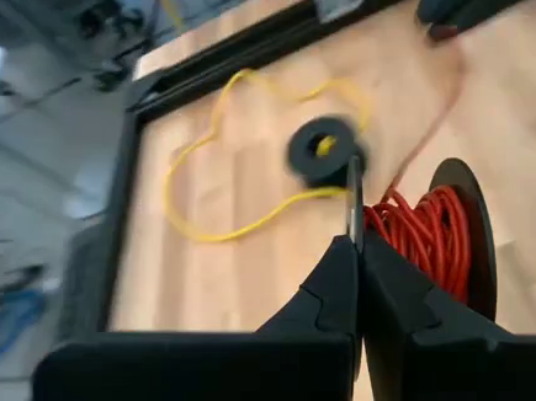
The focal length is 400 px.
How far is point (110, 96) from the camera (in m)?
2.302
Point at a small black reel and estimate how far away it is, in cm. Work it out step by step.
Location: (323, 143)
Edges: (300, 175), (354, 132)
Apparent span = sqrt((354 - 300)**2 + (175 - 132)**2) = 69 px
Actual span ~ 6.0 cm
Distance = focal length * actual span / apparent span = 400 * 6.0 / 69 = 34.8 cm
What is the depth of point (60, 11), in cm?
209.9
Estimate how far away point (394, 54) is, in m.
0.424
